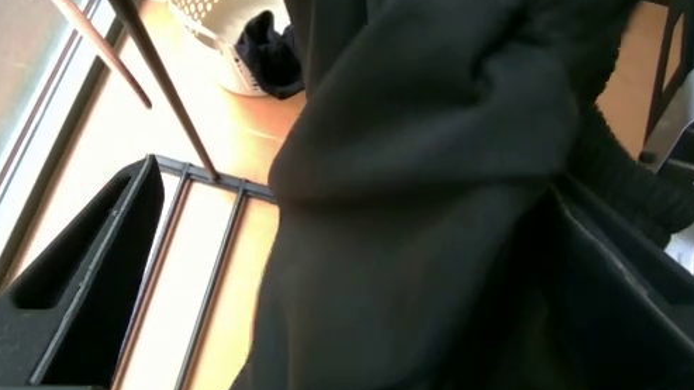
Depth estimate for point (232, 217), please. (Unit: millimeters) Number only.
1191
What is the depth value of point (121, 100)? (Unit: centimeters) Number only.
126.3
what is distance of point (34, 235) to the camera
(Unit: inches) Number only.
44.8
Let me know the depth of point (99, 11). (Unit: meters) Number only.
1.254
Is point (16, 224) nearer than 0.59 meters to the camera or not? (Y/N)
N
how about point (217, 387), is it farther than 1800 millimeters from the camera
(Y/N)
N
